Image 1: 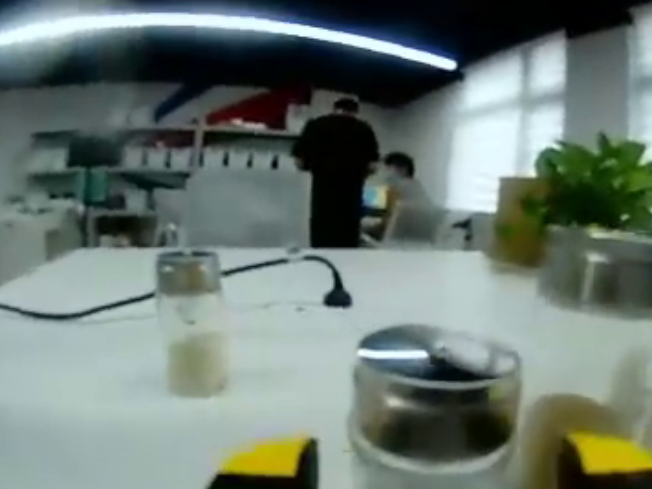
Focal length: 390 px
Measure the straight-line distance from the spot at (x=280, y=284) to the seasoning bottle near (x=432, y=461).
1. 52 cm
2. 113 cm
1
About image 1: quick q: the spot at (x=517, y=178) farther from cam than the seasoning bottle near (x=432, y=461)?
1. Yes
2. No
1
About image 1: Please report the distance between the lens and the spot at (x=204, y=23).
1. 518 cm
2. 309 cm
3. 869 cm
2
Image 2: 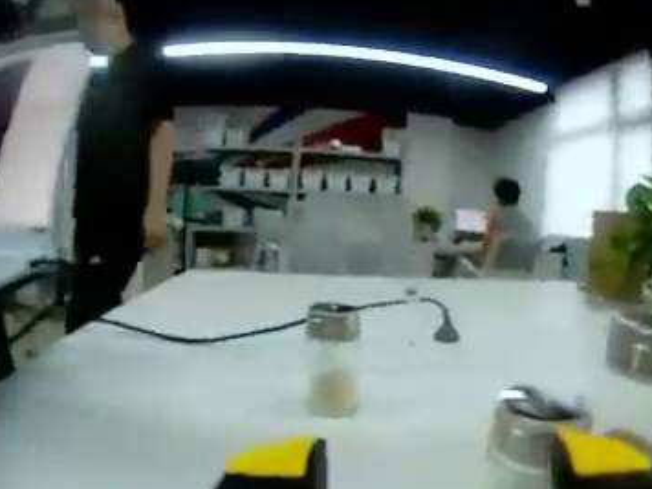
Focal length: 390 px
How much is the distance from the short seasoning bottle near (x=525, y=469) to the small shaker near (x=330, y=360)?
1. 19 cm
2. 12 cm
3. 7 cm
1
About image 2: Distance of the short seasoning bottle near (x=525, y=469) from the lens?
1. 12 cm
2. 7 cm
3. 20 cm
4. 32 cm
1
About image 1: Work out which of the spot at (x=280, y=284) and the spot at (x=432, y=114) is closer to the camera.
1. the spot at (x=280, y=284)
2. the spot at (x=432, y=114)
1
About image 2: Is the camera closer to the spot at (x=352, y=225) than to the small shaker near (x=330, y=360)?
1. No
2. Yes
1
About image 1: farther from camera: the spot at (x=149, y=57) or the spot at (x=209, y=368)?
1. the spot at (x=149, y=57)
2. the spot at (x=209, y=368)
1
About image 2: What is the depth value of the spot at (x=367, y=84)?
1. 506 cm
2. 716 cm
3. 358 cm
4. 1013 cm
1
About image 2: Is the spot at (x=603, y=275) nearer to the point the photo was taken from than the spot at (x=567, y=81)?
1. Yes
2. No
1
